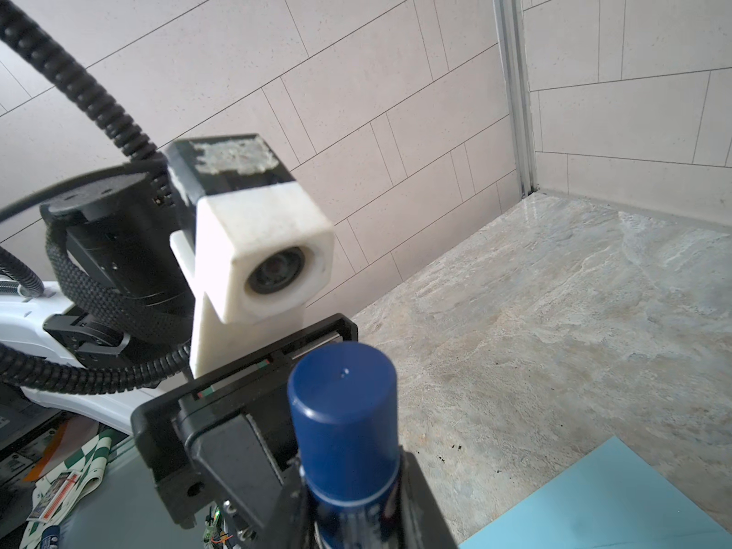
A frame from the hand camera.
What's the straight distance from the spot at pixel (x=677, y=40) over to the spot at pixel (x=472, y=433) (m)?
0.576 m
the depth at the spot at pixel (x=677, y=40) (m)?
0.459 m
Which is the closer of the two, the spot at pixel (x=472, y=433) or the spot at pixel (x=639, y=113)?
the spot at pixel (x=472, y=433)
